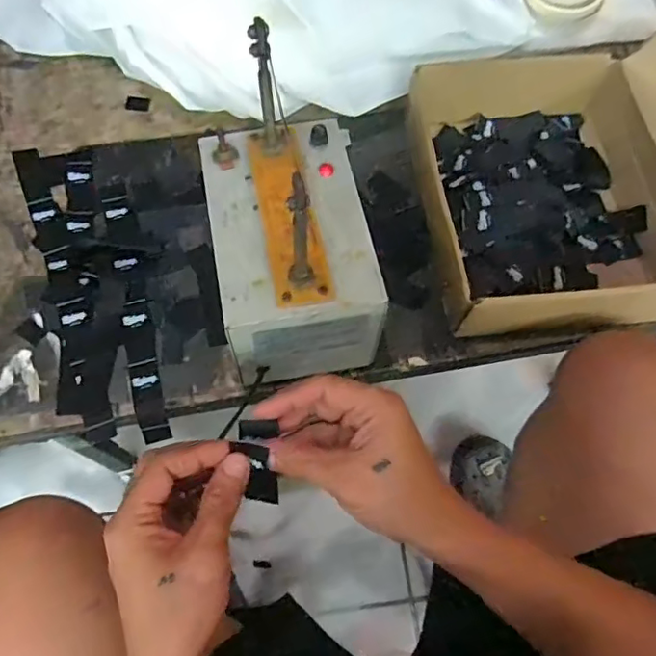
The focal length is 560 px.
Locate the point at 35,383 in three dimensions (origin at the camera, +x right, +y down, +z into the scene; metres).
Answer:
(-0.258, 0.050, 0.480)

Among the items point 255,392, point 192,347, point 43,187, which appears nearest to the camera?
point 255,392

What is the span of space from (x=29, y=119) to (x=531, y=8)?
0.571 metres

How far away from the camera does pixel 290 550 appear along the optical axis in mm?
798

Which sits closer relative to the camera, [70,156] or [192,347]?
[192,347]

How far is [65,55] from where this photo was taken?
2.077ft

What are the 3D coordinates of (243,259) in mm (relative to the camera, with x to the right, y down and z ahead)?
(-62, -48, 401)

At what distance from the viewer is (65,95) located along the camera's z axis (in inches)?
24.24

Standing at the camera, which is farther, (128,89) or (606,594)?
(128,89)

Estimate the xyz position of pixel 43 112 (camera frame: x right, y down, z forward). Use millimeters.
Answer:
(-310, -233, 604)

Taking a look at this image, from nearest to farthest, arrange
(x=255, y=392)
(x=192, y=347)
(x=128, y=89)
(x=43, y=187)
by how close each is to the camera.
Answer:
(x=255, y=392)
(x=192, y=347)
(x=43, y=187)
(x=128, y=89)

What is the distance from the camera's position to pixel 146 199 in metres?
0.569

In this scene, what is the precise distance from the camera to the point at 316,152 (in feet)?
1.471

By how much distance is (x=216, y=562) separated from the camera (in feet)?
1.016

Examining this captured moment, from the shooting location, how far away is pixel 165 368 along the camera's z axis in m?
0.495

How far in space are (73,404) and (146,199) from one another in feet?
0.725

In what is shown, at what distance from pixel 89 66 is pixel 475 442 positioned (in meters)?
0.707

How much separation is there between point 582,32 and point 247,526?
29.83 inches

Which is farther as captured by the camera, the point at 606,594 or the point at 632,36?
the point at 632,36

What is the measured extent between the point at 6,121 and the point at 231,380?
0.385 meters

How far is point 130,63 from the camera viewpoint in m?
0.576

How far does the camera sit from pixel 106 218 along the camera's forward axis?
559mm

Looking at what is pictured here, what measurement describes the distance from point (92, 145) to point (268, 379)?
1.128ft
